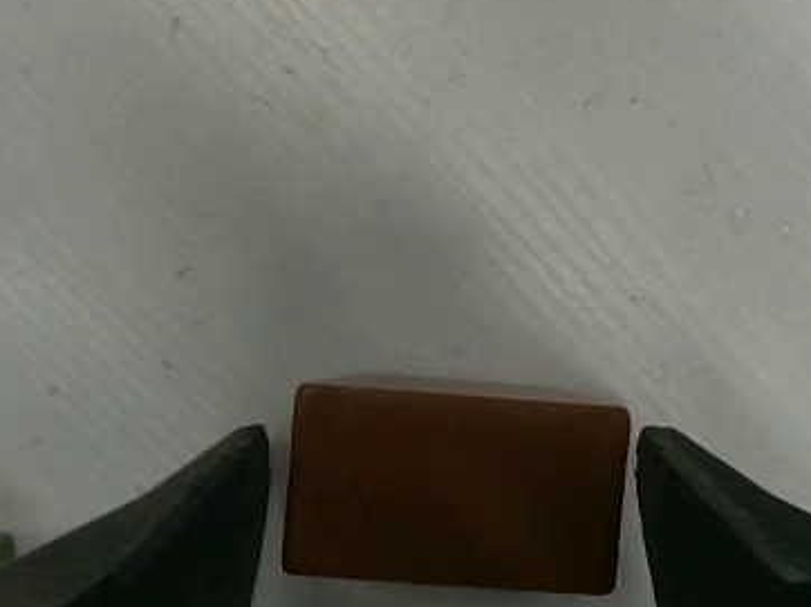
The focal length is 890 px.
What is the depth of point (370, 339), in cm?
15.6
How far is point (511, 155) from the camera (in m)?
0.15
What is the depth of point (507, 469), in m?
0.13
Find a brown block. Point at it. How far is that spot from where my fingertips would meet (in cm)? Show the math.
Where the fingertips would meet: pixel (457, 427), depth ≈ 14.9 cm
Brown block: pixel (453, 491), depth ≈ 13.2 cm
Forward = object depth - fingertip depth = 13.2 - 14.9 = -1.7 cm
Right of the fingertips ≈ 0.0 cm
Down from the fingertips ≈ 0.8 cm
Total distance = √(forward² + right² + down²) = √((-1.7)² + 0.0² + 0.8²) = 1.9 cm
